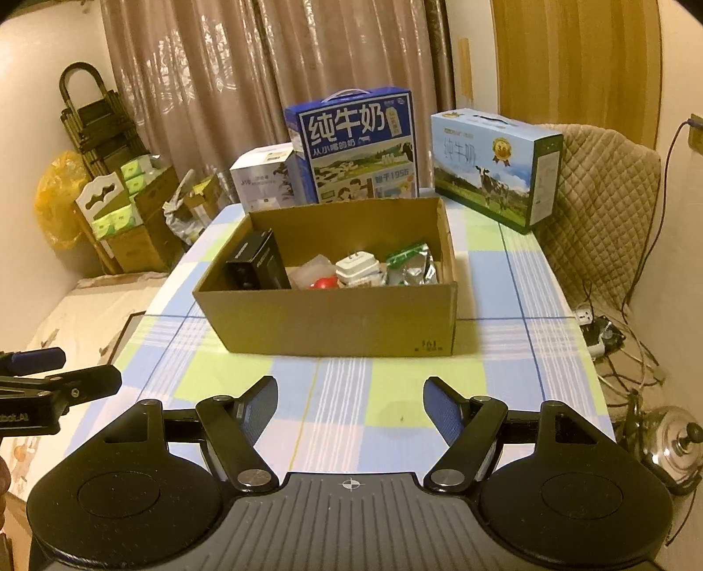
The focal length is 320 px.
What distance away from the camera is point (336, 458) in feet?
1.090

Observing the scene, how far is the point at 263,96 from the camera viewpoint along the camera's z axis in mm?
1426

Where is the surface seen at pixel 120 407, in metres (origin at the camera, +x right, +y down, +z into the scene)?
(-0.378, 0.193, 0.414)

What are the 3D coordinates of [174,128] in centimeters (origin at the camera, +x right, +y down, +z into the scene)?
(-103.5, -93.8, 157.9)

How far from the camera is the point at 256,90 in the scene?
142.9 centimetres

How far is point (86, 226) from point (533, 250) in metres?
1.729

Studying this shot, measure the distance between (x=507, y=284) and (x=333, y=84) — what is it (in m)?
1.350

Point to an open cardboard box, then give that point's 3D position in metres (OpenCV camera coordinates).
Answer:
[343,321], at (-0.010, 0.043, 0.395)

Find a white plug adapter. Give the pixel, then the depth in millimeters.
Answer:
(357, 268), 526 millimeters

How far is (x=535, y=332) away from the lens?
1.376ft

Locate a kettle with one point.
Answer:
[673,444]

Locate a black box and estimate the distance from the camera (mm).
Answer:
(257, 261), 453 mm

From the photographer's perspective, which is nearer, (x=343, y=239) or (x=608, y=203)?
(x=343, y=239)

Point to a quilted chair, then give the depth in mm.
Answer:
(602, 206), 662 mm

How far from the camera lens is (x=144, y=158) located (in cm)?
131.0

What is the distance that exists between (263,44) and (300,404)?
5.221 feet

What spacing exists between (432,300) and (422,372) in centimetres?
10.9

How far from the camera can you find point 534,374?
0.369 metres

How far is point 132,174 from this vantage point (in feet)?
4.276

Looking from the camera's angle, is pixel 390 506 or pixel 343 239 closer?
pixel 390 506

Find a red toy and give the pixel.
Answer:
(325, 283)

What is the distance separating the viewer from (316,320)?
399mm

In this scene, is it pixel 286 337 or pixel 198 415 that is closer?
pixel 198 415
